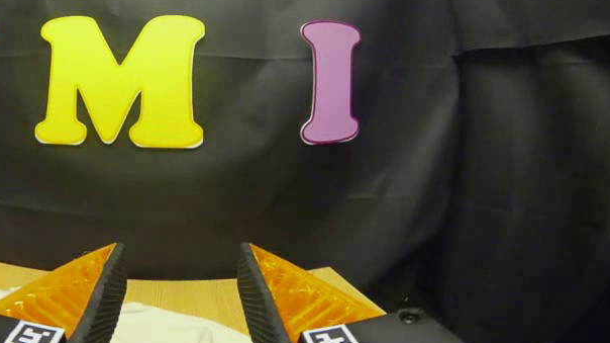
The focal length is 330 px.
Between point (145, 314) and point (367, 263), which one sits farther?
point (367, 263)

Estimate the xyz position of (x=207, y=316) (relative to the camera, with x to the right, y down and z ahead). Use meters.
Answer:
(-0.154, 0.319, 0.548)

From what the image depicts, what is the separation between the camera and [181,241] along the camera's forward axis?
0.656m

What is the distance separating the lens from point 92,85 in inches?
20.15

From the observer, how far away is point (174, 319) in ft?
1.668

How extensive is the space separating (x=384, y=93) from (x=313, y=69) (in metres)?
0.209

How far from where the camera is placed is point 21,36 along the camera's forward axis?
42.4cm

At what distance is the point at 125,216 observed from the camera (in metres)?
0.596

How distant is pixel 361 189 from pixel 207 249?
0.395 m

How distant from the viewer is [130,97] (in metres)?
0.548

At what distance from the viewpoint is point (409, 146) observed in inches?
33.39

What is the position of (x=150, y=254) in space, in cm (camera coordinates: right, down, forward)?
(-31.7, 21.9, 63.5)

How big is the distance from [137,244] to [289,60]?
566 mm

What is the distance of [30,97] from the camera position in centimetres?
46.5

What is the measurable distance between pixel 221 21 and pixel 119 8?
0.227 metres

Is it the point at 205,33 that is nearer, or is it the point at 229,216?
the point at 205,33
